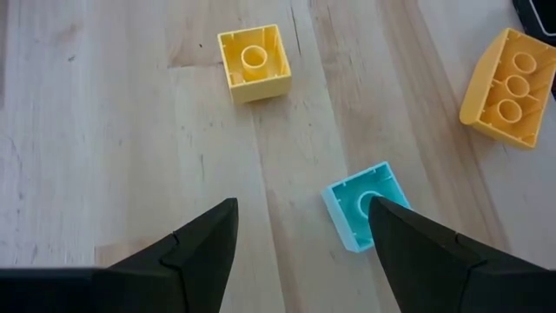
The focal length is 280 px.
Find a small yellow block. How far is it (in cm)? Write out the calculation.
Location: (252, 47)
Edge pixels: (249, 29), (263, 97)
Size in the image = sqrt((263 - 249)**2 + (97 - 29)**2) = 69 px
Actual size ~ 3.5 cm
Depth = focal length * actual size / size in the image = 280 * 3.5 / 69 = 14.2 cm
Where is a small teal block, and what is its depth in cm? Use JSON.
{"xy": [348, 195], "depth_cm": 13.0}
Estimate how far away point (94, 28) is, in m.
0.164
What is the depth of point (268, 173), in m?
0.151
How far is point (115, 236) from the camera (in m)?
0.137
